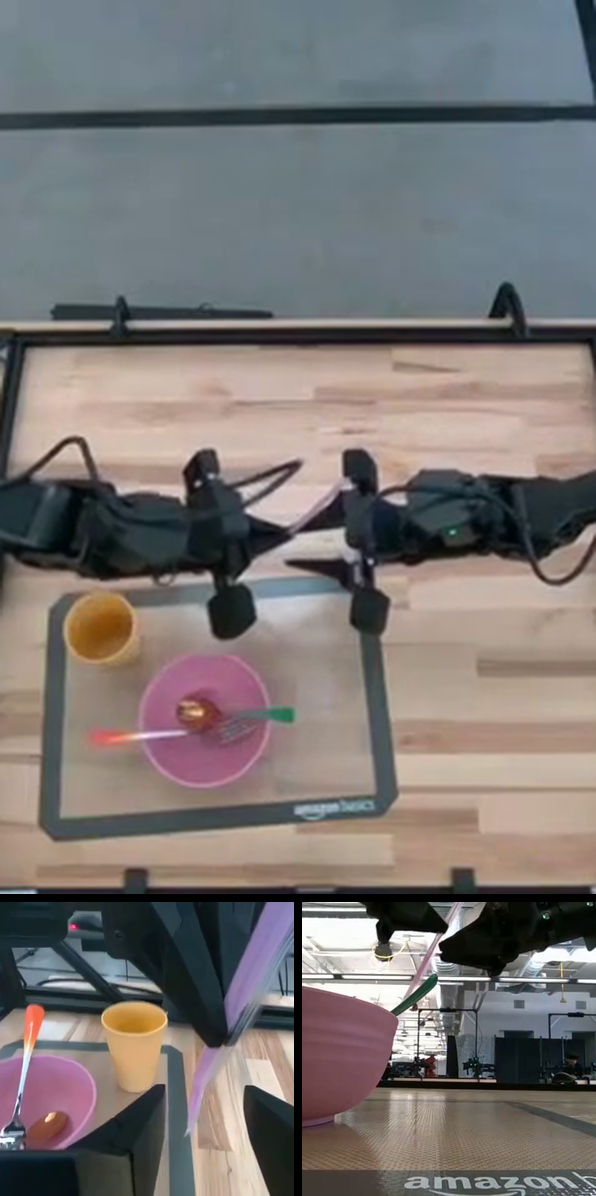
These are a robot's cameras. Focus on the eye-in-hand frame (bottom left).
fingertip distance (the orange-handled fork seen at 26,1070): 10 inches.
